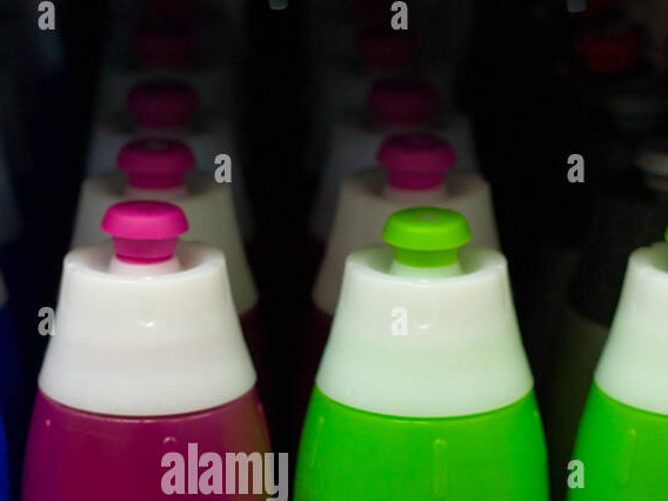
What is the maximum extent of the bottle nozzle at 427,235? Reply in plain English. Probably 24 mm.
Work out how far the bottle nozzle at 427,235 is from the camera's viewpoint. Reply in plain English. It's 730 mm away.
